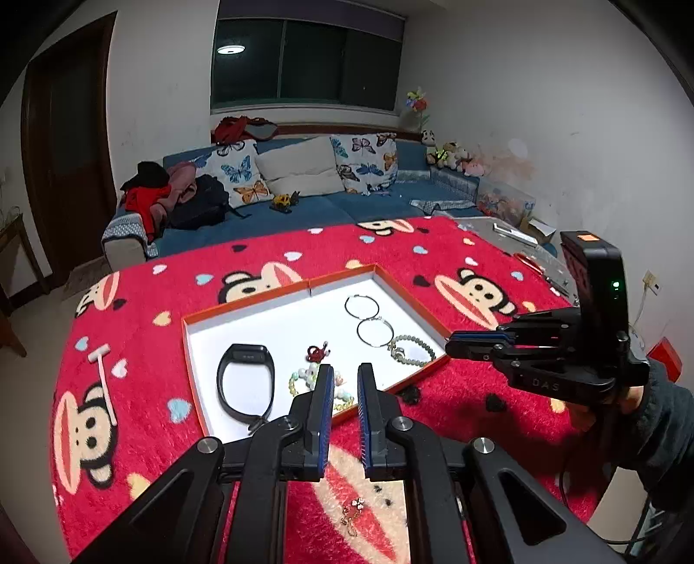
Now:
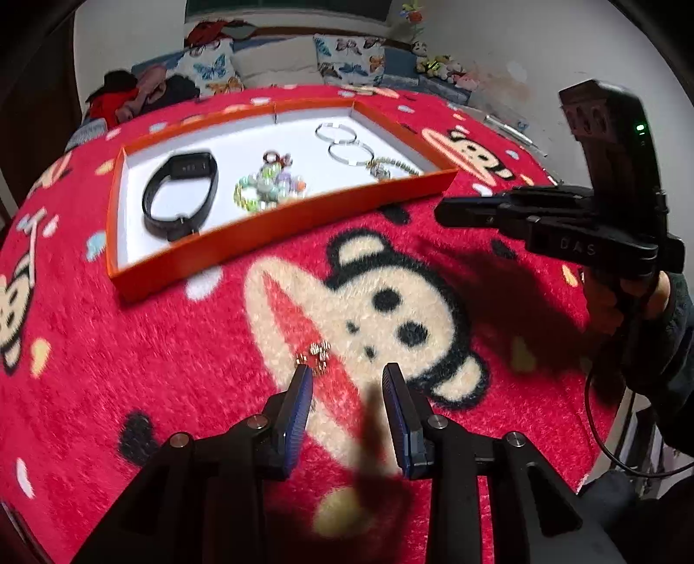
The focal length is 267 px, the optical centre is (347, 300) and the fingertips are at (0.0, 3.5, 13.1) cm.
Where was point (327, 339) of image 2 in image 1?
[362, 496]
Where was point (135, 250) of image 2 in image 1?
[218, 427]
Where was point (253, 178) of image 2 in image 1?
[302, 372]
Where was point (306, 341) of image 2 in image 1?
[349, 498]
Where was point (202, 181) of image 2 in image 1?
[260, 368]
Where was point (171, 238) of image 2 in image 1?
[250, 429]
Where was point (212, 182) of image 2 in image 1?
[271, 376]
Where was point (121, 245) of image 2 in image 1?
[207, 423]
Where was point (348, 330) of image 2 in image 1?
[375, 490]
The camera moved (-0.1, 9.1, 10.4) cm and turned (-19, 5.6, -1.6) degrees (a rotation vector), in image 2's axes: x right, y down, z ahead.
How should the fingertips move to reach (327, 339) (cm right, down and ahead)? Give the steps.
Same point in image 1: (362, 496)
Lens distortion: too large to triangulate
Depth by eye ~ 16.2 cm
Right of the camera = (x - centre x) * depth / focal length = (327 - 347) * 16.2 / 267 = -1.2 cm
Down from the camera = (y - centre y) * depth / focal length = (339 - 300) * 16.2 / 267 = 2.4 cm
Offset = (right, down, depth) - fingertips = (-1.2, 2.4, 16.2) - (0.0, 3.5, 13.1) = (-1.2, -1.1, 3.1) cm
Would closing now pinch that exact spot? no
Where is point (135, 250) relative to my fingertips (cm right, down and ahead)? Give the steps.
Same point in image 1: (218, 427)
Lens distortion: too large to triangulate
Depth by eye ~ 16.3 cm
Right of the camera ~ -17.2 cm
Down from the camera ~ -4.1 cm
Offset = (right, down, depth) - fingertips = (-17.2, -4.1, 16.3) - (0.0, 3.5, 13.1) = (-17.2, -7.6, 3.2) cm
Would closing now pinch that exact spot? no
